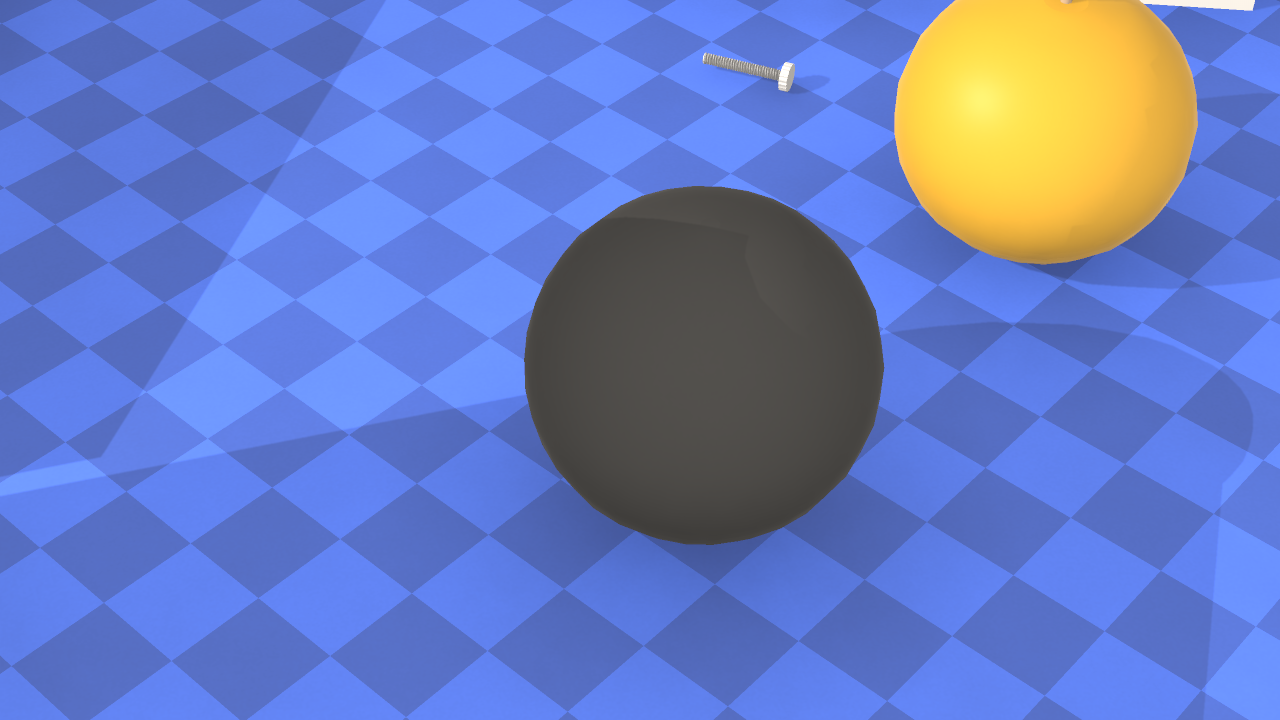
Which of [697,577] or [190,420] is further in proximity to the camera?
[190,420]

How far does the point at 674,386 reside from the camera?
0.321 meters

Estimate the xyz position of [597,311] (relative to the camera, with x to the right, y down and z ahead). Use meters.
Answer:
(-0.007, -0.008, 0.328)

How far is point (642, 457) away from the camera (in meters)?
0.327

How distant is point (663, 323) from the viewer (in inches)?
12.70

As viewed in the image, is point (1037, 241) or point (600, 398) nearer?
point (600, 398)

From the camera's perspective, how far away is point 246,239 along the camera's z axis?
1.419 ft

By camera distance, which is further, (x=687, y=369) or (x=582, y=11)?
(x=582, y=11)

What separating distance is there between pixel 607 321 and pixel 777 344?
29mm

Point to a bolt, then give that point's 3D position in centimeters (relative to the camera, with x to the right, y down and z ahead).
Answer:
[755, 69], at (2.9, -7.3, 47.9)

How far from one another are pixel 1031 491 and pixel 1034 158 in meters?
0.069

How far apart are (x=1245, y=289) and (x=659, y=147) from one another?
0.140 m

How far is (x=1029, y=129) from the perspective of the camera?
0.390 meters

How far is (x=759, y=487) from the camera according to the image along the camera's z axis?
1.083 ft

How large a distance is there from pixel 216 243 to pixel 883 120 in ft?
0.540

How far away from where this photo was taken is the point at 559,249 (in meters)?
0.431

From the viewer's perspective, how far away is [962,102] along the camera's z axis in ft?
1.300

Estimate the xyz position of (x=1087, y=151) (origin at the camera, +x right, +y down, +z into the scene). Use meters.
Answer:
(0.092, -0.043, 0.389)
